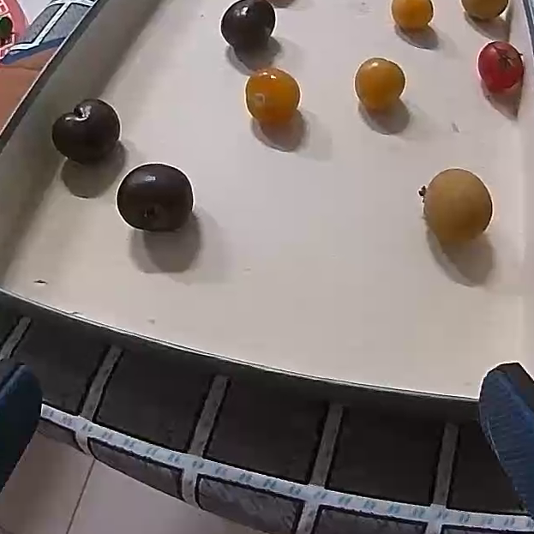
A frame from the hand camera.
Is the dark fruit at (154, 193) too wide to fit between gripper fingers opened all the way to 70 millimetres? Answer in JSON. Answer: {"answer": false}
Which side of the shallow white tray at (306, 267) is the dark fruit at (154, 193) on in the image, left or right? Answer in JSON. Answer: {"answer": "left"}
